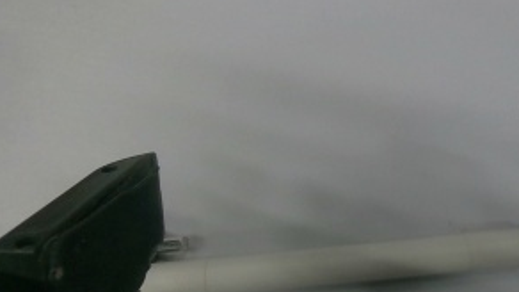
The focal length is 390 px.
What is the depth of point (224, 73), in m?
0.177
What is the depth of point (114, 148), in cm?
16.2
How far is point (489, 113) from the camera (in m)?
0.167
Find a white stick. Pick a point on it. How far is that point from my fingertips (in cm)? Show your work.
Where the fingertips would meet: pixel (340, 170), depth ≈ 11.2 cm
White stick: pixel (495, 250), depth ≈ 13.4 cm
Ahead = object depth - fingertip depth = 13.4 - 11.2 = 2.2 cm
Right of the fingertips ≈ 5.5 cm
Down from the fingertips ≈ 2.9 cm
Straight-line distance = √(ahead² + right² + down²) = √(2.2² + 5.5² + 2.9²) = 6.6 cm
